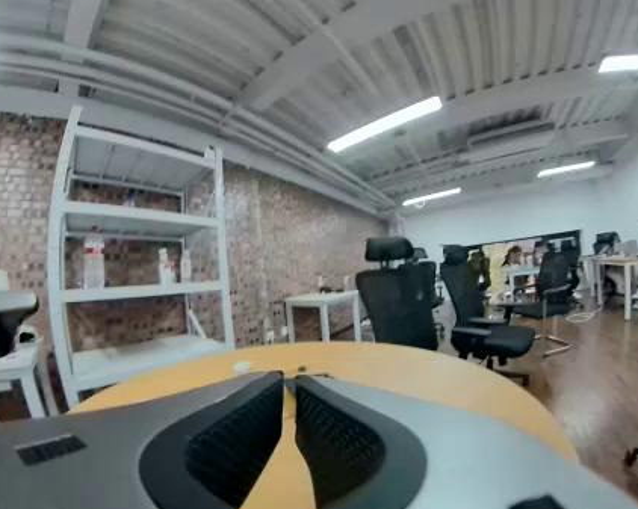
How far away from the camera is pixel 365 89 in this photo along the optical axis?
2.04 meters

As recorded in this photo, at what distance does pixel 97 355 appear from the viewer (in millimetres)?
908

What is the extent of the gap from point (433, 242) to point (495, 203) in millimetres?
1323

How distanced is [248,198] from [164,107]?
115.7cm

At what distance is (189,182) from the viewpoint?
1.49 m

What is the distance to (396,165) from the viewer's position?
3.76 meters

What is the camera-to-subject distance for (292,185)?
2857 millimetres

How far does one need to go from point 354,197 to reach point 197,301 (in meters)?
3.25

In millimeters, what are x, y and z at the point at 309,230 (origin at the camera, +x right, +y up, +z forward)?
(-127, 319, 2992)

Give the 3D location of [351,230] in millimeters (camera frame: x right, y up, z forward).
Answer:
(558, 415, 3906)

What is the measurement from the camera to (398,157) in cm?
347.8

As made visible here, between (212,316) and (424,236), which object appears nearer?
(212,316)

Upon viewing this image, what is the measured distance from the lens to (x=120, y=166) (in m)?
1.06

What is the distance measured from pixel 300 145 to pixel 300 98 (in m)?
0.49

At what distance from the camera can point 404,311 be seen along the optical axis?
1.25 meters

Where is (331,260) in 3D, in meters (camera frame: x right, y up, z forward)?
(0.187, -0.087, 3.302)

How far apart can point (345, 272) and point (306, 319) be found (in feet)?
3.84

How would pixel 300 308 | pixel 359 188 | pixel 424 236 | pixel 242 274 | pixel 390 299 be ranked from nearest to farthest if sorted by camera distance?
pixel 390 299, pixel 242 274, pixel 300 308, pixel 359 188, pixel 424 236

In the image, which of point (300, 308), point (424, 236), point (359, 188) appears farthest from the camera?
point (424, 236)

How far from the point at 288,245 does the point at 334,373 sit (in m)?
2.16

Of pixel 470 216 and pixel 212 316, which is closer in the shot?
pixel 212 316

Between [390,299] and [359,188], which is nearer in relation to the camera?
[390,299]

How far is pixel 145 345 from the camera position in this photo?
1199 mm
